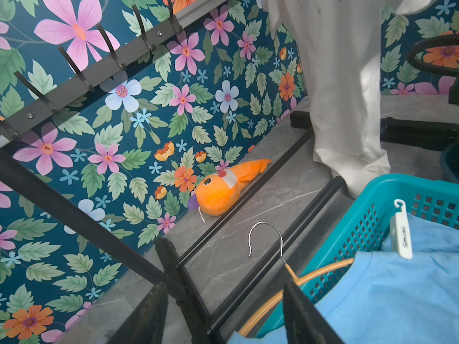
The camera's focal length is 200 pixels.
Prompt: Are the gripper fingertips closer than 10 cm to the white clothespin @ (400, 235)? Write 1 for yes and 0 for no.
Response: 0

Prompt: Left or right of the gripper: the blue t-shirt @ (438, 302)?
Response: right

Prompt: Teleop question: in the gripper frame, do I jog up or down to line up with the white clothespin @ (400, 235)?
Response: down

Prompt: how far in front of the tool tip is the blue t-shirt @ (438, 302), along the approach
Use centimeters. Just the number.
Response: 6.7

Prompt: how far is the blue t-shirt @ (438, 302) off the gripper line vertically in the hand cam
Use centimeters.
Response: down: 11.1

